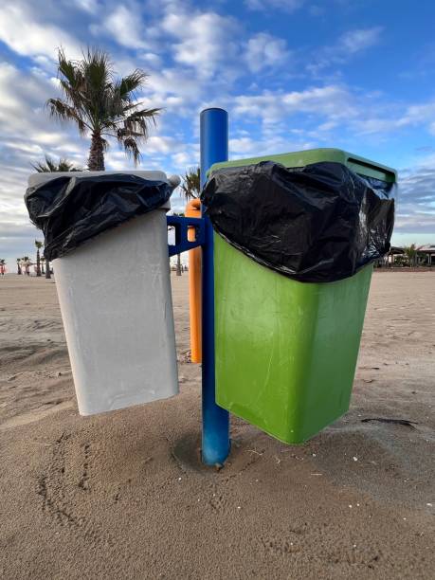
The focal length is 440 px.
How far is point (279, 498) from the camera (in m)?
1.232
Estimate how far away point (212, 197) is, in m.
1.133
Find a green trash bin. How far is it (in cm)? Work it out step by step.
Pixel: (287, 331)
Edge pixels: (276, 436), (310, 152)
Apparent size = sqrt((310 - 276)^2 + (436 - 152)^2) = 286 px
True size: about 72.6 cm
Distance from the camera = focal length * true size / apparent size = 440 * 72.6 / 286 = 111.7 cm
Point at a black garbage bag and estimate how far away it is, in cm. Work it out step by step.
Pixel: (301, 218)
Edge pixels: (201, 199), (390, 231)
Apparent size = sqrt((390 - 201)^2 + (231 - 199)^2) = 192 px
True size: about 44.3 cm
Distance from the camera = focal length * true size / apparent size = 440 * 44.3 / 192 = 101.5 cm
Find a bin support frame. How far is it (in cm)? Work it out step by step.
Pixel: (204, 239)
Edge pixels: (204, 111), (212, 463)
Apparent size = sqrt((212 - 204)^2 + (463 - 111)^2) = 352 px
True size: about 104.4 cm
Distance from the camera = focal length * true size / apparent size = 440 * 104.4 / 352 = 130.5 cm
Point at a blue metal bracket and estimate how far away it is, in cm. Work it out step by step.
Pixel: (183, 233)
Edge pixels: (170, 256), (194, 218)
Apparent size = sqrt((194 - 170)^2 + (256 - 218)^2) = 45 px
True size: about 13.0 cm
Distance from the camera = focal length * true size / apparent size = 440 * 13.0 / 45 = 127.1 cm
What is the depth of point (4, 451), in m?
1.457
